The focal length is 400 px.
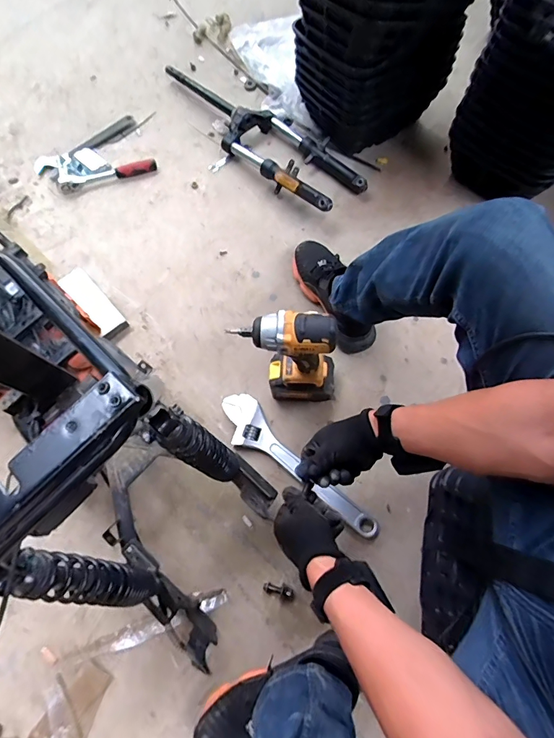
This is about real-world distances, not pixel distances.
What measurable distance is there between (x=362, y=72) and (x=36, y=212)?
0.842 m

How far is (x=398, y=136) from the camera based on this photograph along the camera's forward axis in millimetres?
1075

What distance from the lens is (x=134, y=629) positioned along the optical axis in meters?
0.679

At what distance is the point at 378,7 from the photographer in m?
0.726

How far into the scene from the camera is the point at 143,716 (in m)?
0.651

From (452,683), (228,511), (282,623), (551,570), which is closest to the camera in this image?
(452,683)

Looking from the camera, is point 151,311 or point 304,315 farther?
point 151,311

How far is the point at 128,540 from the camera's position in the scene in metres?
0.642

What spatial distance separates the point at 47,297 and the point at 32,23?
4.723ft

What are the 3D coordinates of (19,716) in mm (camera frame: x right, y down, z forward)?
(-391, 526, 654)

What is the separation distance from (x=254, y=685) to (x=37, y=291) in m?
0.596

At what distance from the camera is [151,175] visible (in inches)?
40.94

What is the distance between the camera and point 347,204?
0.979 metres

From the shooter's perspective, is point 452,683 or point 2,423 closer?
point 452,683

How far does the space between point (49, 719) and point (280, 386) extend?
0.612 m

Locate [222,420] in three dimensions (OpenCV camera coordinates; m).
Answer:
(-0.106, 0.099, 0.802)

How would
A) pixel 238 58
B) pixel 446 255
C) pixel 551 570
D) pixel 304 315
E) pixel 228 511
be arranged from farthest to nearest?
pixel 238 58
pixel 228 511
pixel 304 315
pixel 446 255
pixel 551 570

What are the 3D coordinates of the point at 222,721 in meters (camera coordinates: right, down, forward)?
(-0.075, 0.491, 0.592)

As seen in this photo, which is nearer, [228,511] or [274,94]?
[228,511]

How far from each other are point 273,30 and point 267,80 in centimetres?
26.3

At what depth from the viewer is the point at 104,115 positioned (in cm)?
113.9

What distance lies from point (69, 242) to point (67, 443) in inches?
32.78

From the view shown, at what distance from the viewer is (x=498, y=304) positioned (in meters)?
0.404
